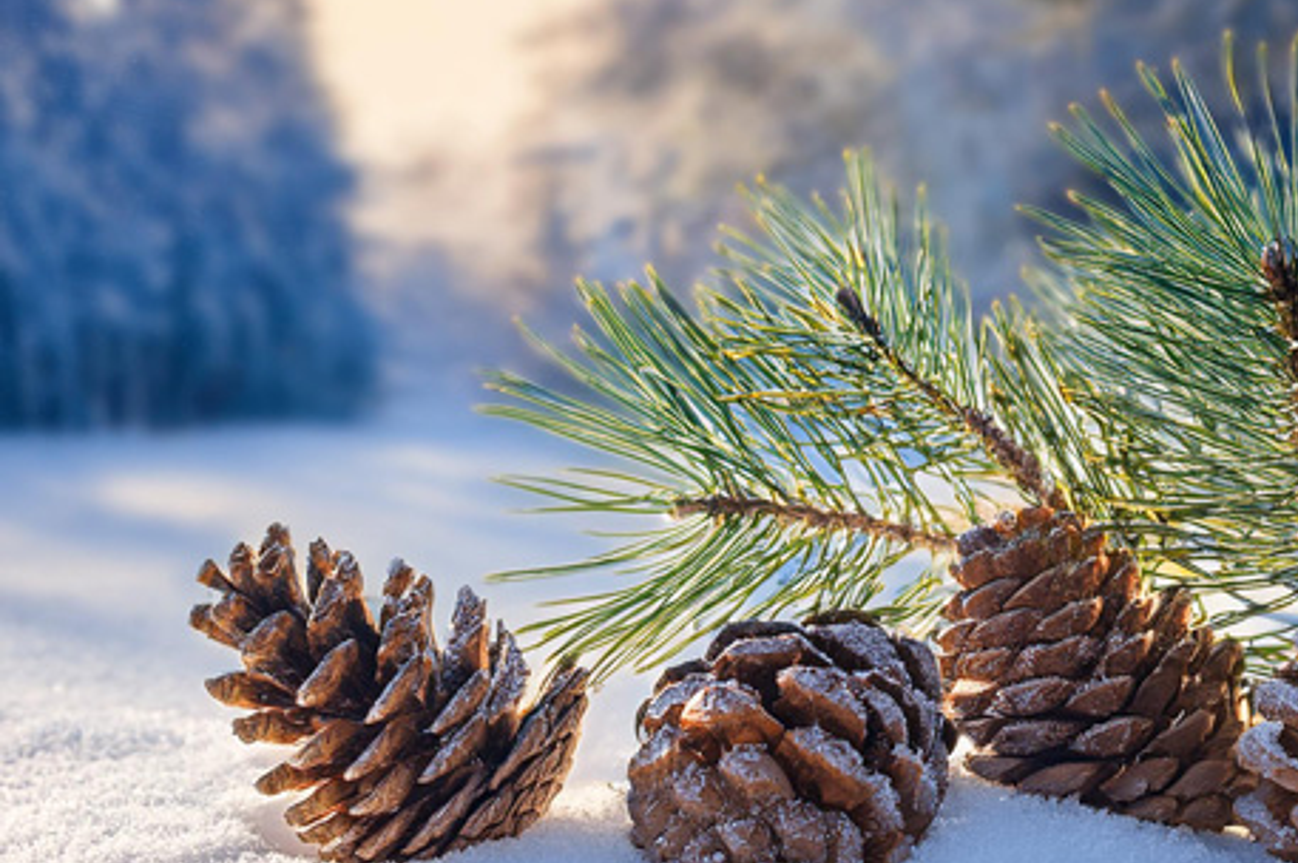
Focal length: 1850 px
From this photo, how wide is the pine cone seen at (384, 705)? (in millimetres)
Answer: Looks like 45 mm.
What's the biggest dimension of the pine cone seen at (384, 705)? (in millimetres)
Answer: I make the pine cone seen at (384, 705) about 63 mm.
